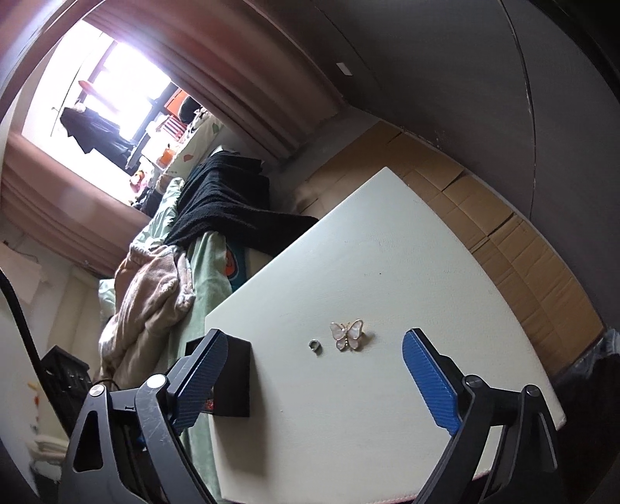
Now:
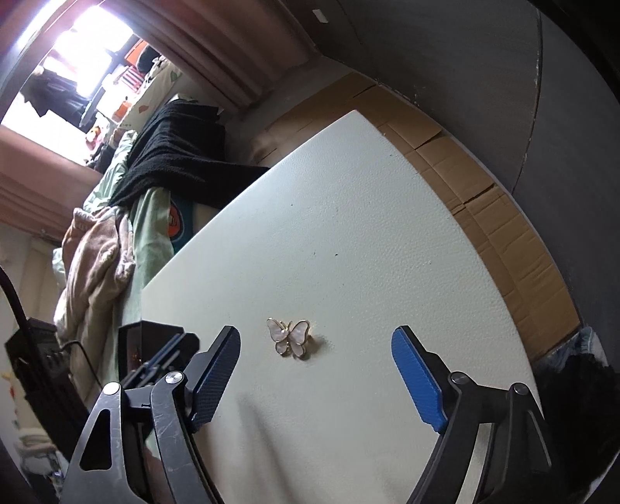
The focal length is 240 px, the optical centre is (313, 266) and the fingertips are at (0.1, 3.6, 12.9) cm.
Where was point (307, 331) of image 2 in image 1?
[361, 328]
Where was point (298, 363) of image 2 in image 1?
[354, 354]
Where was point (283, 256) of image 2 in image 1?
[342, 278]
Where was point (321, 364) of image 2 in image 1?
[372, 353]
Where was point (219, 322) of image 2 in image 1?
[289, 331]
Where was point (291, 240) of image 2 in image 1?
[347, 266]
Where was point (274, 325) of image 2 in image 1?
[336, 327]
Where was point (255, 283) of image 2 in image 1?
[320, 300]
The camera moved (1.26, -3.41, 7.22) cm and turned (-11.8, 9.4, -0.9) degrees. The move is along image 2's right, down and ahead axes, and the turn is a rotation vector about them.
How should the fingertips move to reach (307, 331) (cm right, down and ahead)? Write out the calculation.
In image 1: (361, 328)
Lens distortion: small
Without the rotation = (361, 328) rotated by (11.8, -9.4, 0.9) degrees = (319, 277)
Shift in y = 277 - 331 = -54 px
Pixels from centre = 277 - 266 = 11 px
Depth = (focal length * move down - pixels from centre * move ahead) / shift = (240 * (-3.41) - 11 * 7.22) / (-54) = (-818.4 - 79.42) / (-54) = -897.82 / (-54) = 16.6 cm
Right of the camera = (x - centre x) * depth / focal length = (307 - 313) * 16.6 / 240 = -0.4 cm
Down from the camera = (y - centre y) * depth / focal length = (331 - 266) * 16.6 / 240 = 4.5 cm
From the fingertips = (right, down, depth) - fingertips = (-0.4, 4.5, 16.6) - (0.1, 3.6, 12.9) = (-0.5, 0.9, 3.7) cm
Between the fingers? no
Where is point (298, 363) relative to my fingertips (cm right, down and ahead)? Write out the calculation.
In image 1: (354, 354)
Lens distortion: small
Without the rotation = (354, 354) rotated by (11.8, -9.4, 0.9) degrees = (312, 301)
Shift in y = 301 - 363 = -62 px
Pixels from centre = 301 - 266 = 35 px
Depth = (focal length * move down - pixels from centre * move ahead) / shift = (240 * (-3.41) - 35 * 7.22) / (-62) = (-818.4 - 252.7) / (-62) = -1071.1 / (-62) = 17.3 cm
Right of the camera ~ -1.2 cm
Down from the camera ~ 7.4 cm
From the fingertips = (right, down, depth) - fingertips = (-1.2, 7.4, 17.3) - (0.1, 3.6, 12.9) = (-1.3, 3.8, 4.4) cm
Between the fingers? no
